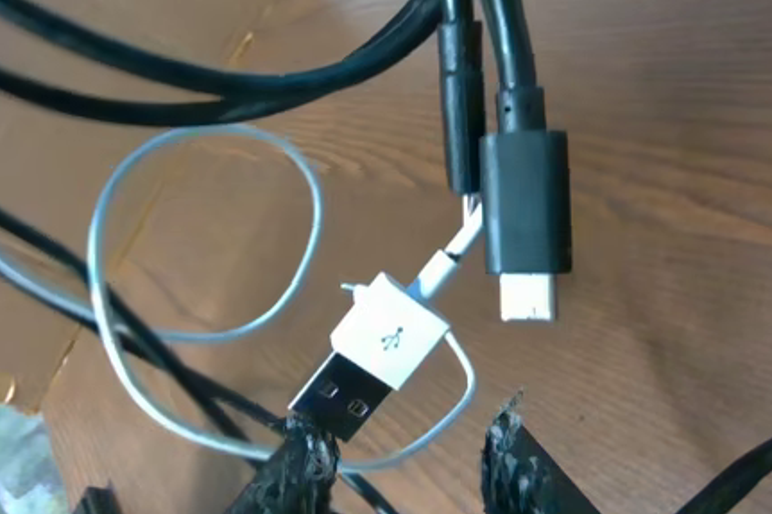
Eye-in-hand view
Q1. How should I move — left/right, up/down — so the gripper aims at the black plug at column 525, row 208? Answer in a sentence.
A1. Move 0.023 m to the right and 0.036 m up to align with the black plug at column 525, row 208.

Q2. How much farther forward along the tool axis is the black plug at column 525, row 208 than the fingertips? Answer in a sentence.
A2. The black plug at column 525, row 208 is 0.026 m ahead.

